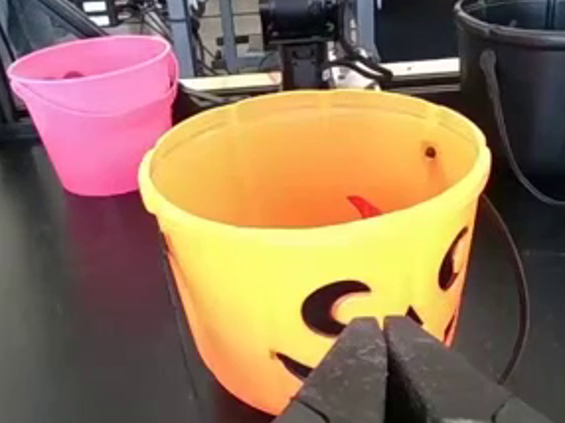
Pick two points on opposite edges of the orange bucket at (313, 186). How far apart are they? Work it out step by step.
Real size ≈ 15.6 cm
Edges: (178, 284), (488, 171)
Apparent size = √((488 - 178)² + (284 - 171)²) = 330 px
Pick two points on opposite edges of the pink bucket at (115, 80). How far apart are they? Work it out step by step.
Real size ≈ 15.4 cm
Edges: (8, 75), (176, 75)
Apparent size = 176 - 8 = 168 px
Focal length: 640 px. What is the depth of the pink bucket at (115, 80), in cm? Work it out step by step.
Distance = focal length · real size / apparent size = 640 · 15.4 / 168 = 58.7 cm
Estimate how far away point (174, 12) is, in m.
1.901
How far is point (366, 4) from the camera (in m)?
2.013
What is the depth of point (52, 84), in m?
0.532
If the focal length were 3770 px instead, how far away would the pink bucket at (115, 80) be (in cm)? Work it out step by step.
Distance = focal length · real size / apparent size = 3770 · 15.4 / 168 = 345.6 cm
